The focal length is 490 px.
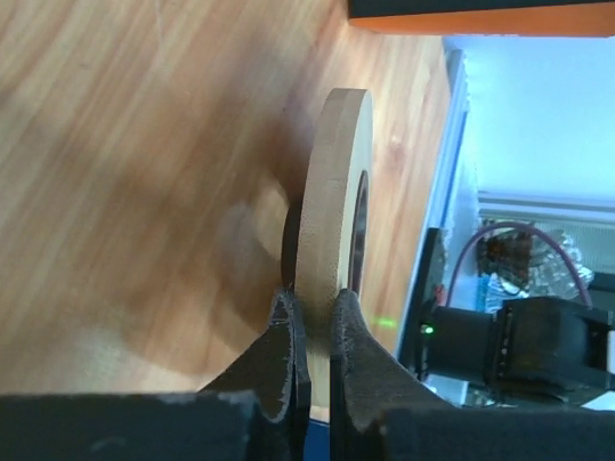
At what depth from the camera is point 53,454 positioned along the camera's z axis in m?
0.031

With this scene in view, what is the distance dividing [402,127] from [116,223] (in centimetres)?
26.5

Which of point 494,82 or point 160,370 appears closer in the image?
point 160,370

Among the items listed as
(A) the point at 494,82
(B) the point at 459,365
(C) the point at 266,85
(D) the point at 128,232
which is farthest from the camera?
(A) the point at 494,82

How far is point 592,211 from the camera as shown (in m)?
0.704

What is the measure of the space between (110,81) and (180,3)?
3.6cm

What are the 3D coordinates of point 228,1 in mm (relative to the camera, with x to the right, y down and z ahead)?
(-25, -74, 160)

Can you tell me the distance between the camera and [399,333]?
16.22 inches

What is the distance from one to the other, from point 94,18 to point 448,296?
19.51 inches

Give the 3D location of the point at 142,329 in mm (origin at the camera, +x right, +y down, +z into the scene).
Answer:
(-46, 28, 140)

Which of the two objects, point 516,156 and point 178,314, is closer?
point 178,314

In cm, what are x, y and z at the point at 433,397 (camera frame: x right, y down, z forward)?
(1.9, 2.6, 7.4)

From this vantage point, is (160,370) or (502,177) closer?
(160,370)

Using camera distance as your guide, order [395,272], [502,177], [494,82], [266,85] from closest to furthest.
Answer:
[266,85], [395,272], [494,82], [502,177]

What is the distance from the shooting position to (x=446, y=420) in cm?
3.2

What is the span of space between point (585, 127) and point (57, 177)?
24.89 inches

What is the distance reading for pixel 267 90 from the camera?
0.187 meters

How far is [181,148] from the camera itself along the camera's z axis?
0.484ft

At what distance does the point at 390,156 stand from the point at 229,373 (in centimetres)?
27.5

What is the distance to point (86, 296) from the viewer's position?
12.1cm

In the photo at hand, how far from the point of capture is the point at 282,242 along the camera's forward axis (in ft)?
0.688

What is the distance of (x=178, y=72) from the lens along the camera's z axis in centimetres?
14.3

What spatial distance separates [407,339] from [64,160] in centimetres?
35.4
